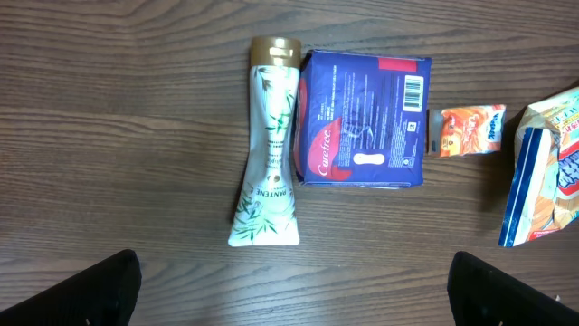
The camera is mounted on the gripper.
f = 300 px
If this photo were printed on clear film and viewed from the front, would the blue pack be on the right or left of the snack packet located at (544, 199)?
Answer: left
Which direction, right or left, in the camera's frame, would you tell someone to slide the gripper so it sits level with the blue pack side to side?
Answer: right
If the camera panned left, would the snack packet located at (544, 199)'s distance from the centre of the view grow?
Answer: yes
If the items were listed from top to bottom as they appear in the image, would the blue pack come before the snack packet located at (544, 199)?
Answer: yes
